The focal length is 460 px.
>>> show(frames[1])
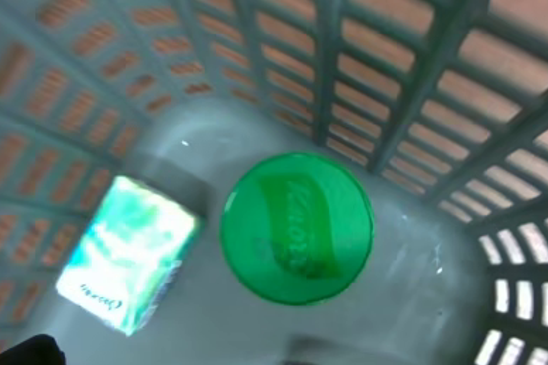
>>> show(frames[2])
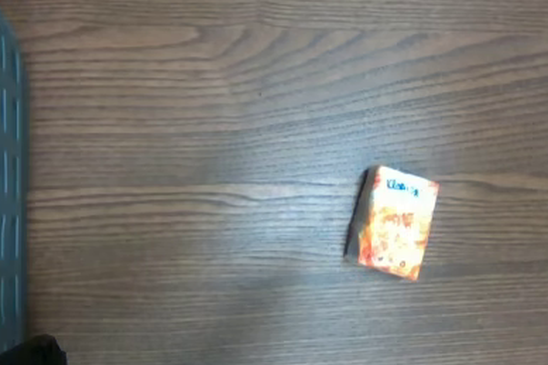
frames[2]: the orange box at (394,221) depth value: 335 millimetres
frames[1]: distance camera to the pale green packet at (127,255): 251 millimetres
